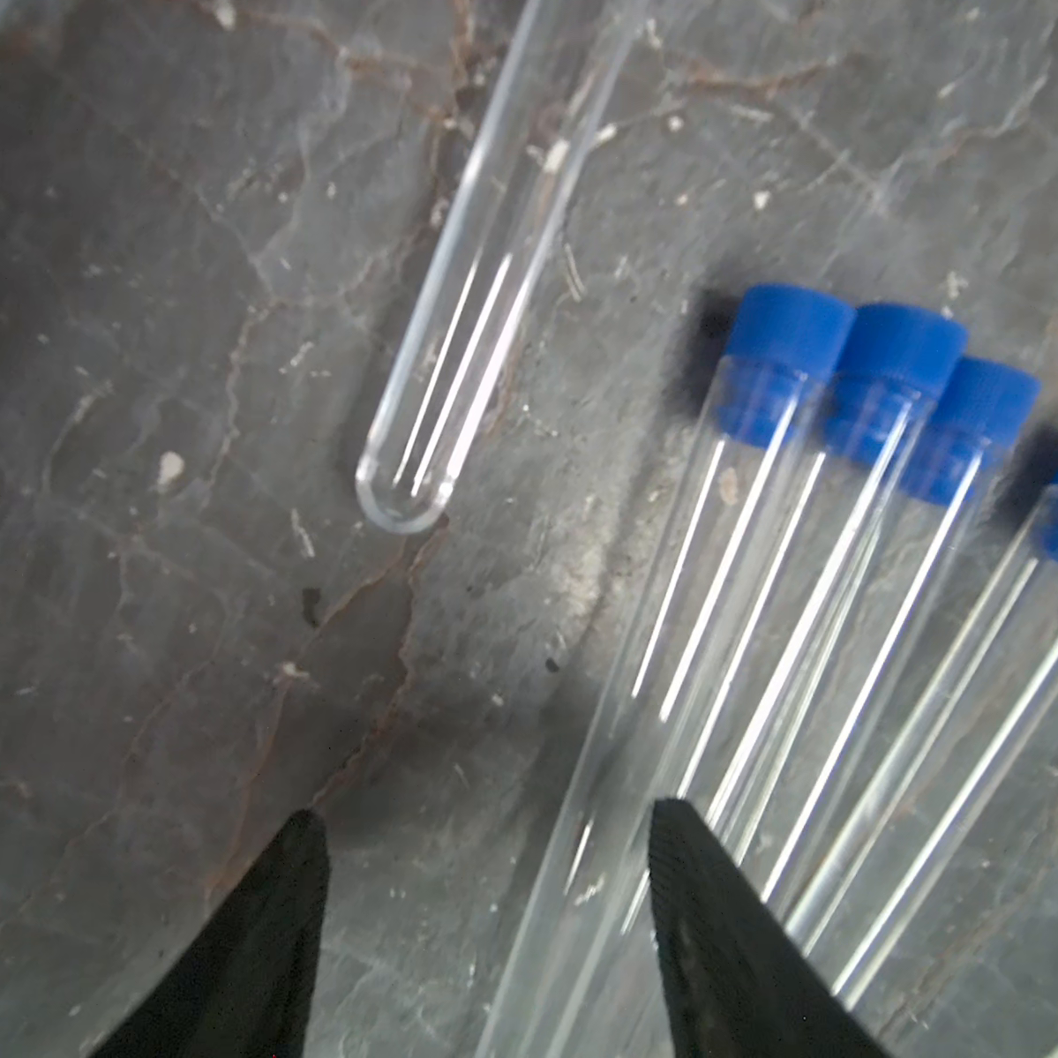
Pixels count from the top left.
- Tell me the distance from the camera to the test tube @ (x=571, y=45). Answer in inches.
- approx. 3.2 inches
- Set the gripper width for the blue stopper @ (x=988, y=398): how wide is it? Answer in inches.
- approx. 0.5 inches
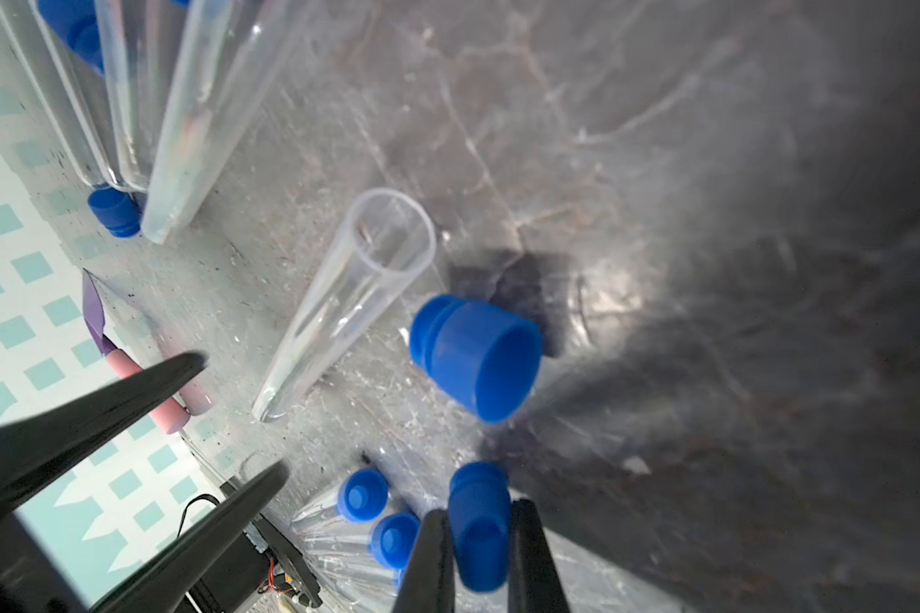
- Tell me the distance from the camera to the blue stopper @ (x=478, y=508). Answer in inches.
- approx. 3.4 inches
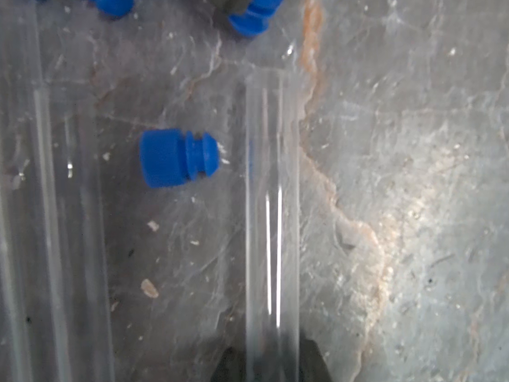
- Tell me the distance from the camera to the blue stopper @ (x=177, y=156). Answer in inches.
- approx. 3.3 inches
